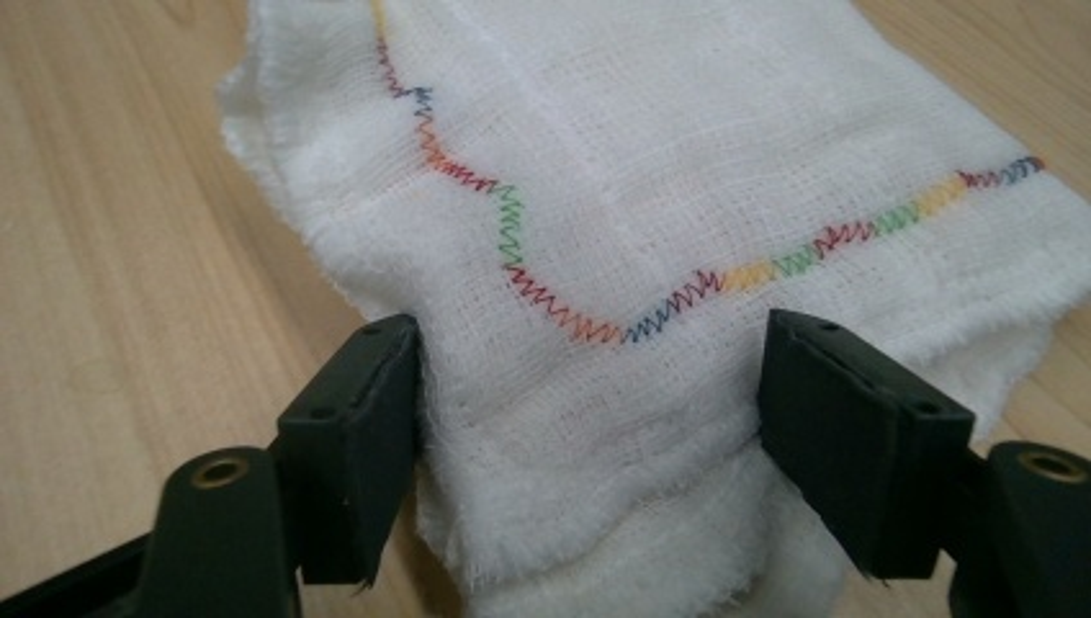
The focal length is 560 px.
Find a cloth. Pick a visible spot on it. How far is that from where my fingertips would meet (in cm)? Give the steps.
Where the fingertips would meet: pixel (588, 341), depth ≈ 11.2 cm
Cloth: pixel (577, 176), depth ≈ 9.5 cm
Ahead = object depth - fingertip depth = 9.5 - 11.2 = -1.7 cm
Right of the fingertips ≈ -0.3 cm
Down from the fingertips ≈ -2.9 cm
Total distance = √(ahead² + right² + down²) = √((-1.7)² + (-0.3)² + (-2.9)²) = 3.4 cm
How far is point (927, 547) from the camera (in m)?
0.065
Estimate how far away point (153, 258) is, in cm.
11.8
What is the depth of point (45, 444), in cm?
9.9
